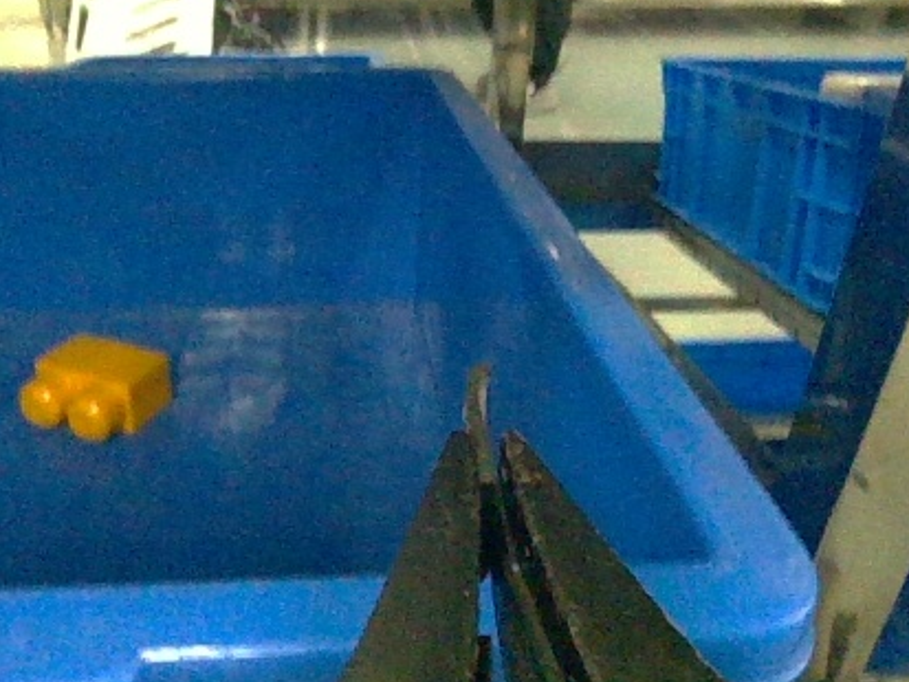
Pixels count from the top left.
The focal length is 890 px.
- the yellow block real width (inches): 2.8
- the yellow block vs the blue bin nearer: blue bin
